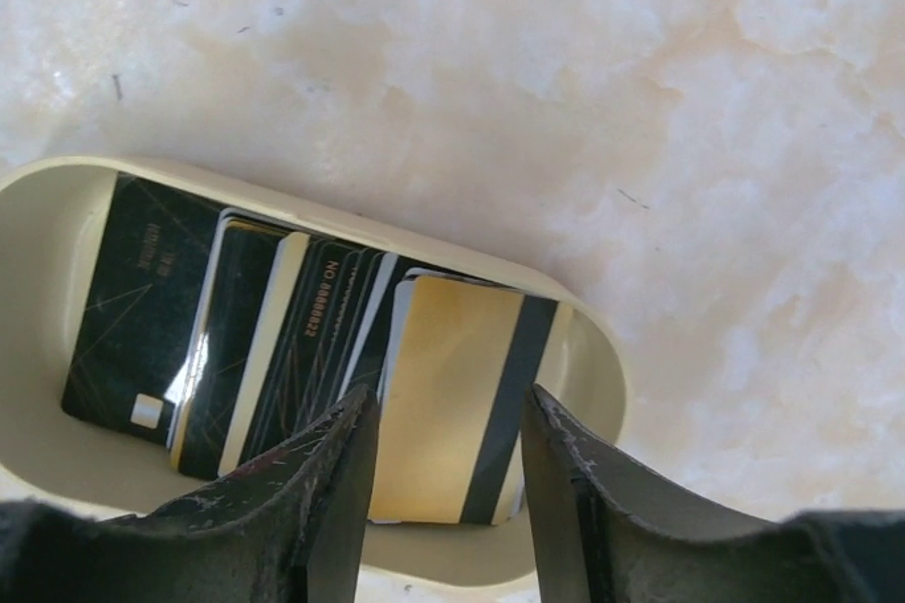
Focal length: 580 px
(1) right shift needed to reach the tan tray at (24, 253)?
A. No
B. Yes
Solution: A
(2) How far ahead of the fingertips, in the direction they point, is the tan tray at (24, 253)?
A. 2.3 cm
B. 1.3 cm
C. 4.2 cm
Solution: C
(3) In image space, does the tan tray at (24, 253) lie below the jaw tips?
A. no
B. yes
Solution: A
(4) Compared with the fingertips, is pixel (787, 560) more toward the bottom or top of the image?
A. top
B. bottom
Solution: B
